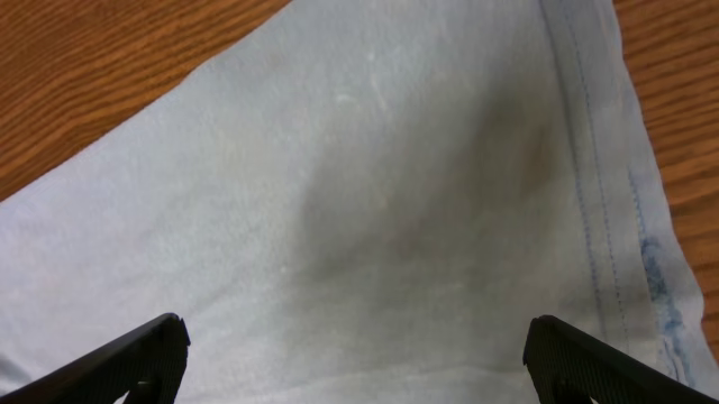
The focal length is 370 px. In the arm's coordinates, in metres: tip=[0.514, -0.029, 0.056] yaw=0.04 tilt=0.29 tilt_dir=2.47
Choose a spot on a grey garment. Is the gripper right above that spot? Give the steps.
Grey garment: pixel (378, 195)
Going straight down, the gripper lands at: (388, 251)
Gap right in the picture ≈ -0.005 m
Gap up in the picture ≈ 0.023 m
Picture right, in the arm's axes = (cos(yaw), sin(yaw)) = (cos(0.04), sin(0.04)) = (0.999, 0.040)
Picture up, in the arm's axes = (-sin(yaw), cos(yaw)) = (-0.040, 0.999)
Move = gap right × picture right + gap up × picture up = -0.005 × (0.999, 0.040) + 0.023 × (-0.040, 0.999) = (-0.006, 0.023) m
Goal = tip + move = (0.514, -0.029) + (-0.006, 0.023) = (0.508, -0.006) m
Distance to move = √((-0.006)² + 0.023²) = 0.024 m
Lined up (within 0.02 m)? 0.024 ≥ 0.02, so no
